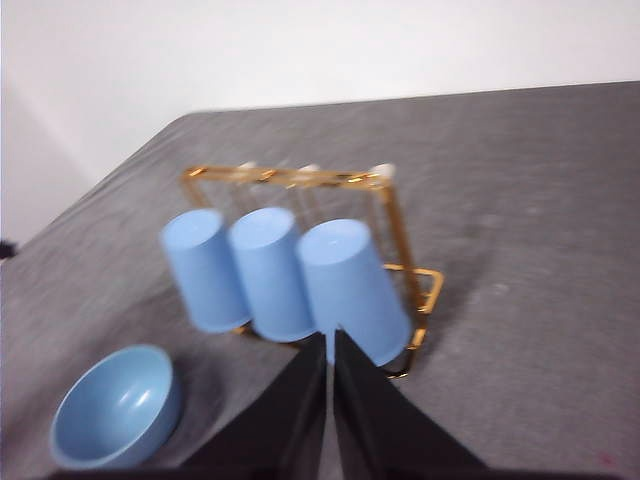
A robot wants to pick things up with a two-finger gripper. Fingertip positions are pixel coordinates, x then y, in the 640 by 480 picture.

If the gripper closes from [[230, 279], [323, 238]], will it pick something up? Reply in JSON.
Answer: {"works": false, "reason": "misses"}

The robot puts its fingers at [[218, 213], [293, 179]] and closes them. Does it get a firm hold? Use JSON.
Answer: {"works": true}

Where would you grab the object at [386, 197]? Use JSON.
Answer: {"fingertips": [[277, 210], [291, 189]]}

